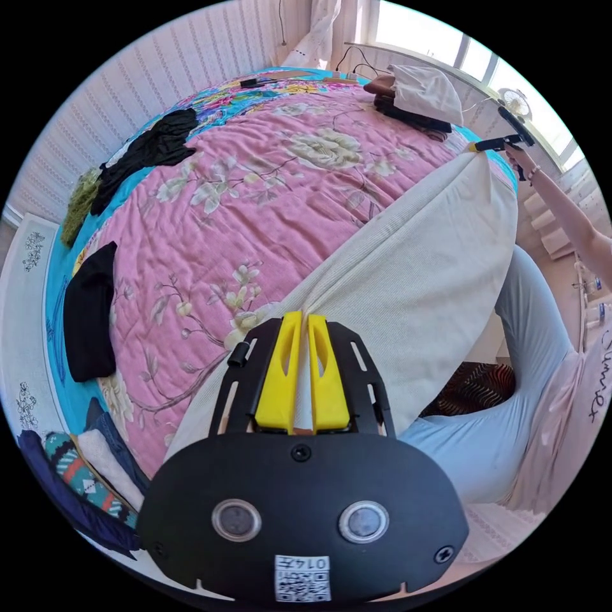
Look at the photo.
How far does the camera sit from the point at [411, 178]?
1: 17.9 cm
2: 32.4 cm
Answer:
2
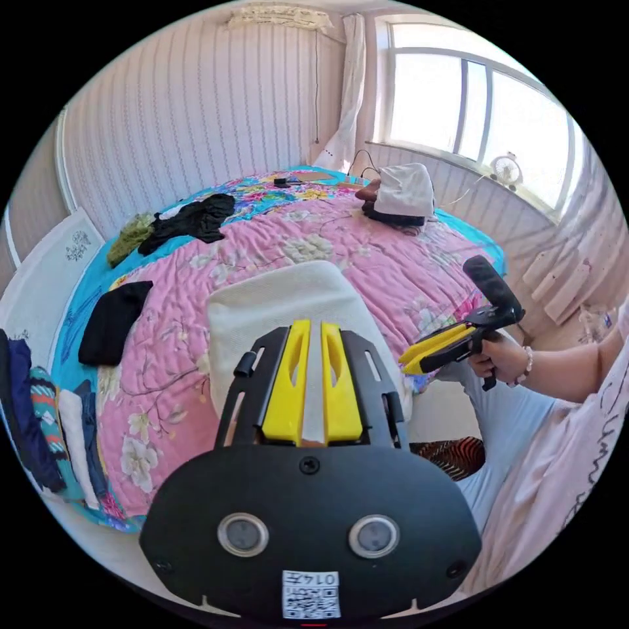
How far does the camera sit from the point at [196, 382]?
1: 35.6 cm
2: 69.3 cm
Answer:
1
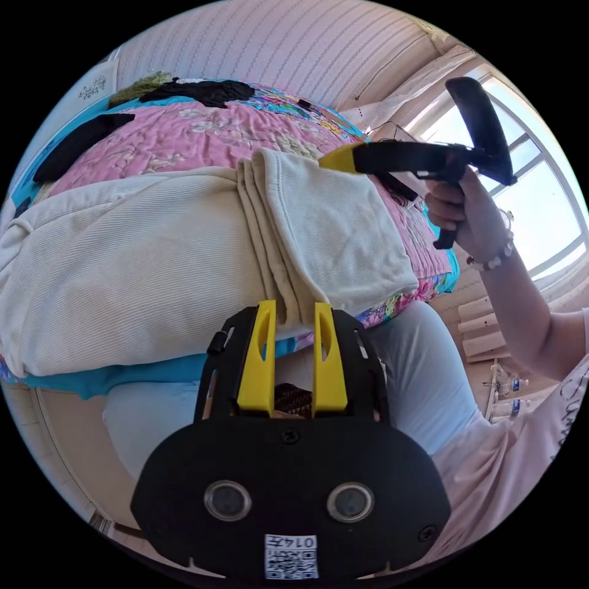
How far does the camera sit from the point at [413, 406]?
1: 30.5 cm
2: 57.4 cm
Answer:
1
